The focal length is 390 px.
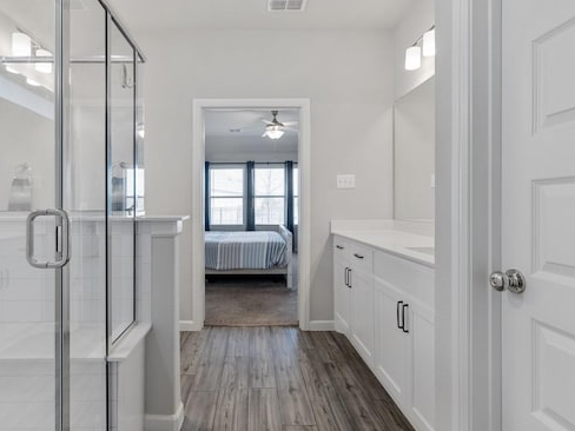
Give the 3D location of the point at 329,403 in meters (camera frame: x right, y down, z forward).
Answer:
(0.22, 1.03, 2.13)

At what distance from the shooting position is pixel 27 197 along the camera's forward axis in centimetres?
139

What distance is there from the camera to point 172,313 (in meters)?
1.79

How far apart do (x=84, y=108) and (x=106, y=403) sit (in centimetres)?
113

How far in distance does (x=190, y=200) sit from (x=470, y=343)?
8.65 ft

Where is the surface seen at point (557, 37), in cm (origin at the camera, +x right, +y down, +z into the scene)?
(59, -39, 93)

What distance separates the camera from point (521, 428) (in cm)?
102

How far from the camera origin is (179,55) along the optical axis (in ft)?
10.9

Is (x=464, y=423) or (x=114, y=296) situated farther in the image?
(x=114, y=296)

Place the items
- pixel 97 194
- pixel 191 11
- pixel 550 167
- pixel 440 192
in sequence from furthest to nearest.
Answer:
pixel 191 11 > pixel 97 194 > pixel 440 192 > pixel 550 167

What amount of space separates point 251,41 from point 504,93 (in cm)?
274

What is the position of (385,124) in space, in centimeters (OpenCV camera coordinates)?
(86, -80, 355)

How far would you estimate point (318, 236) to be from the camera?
11.4ft

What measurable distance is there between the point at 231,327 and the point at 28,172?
236 cm

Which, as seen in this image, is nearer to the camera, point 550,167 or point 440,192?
point 550,167

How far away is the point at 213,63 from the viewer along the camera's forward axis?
336cm

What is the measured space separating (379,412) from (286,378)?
61 cm

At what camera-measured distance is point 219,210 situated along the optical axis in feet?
28.4

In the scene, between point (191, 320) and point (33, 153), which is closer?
point (33, 153)

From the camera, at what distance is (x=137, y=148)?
6.35 feet

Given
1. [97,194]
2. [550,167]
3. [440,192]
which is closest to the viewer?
[550,167]

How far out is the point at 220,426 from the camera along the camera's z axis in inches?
73.2

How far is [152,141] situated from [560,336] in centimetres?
312
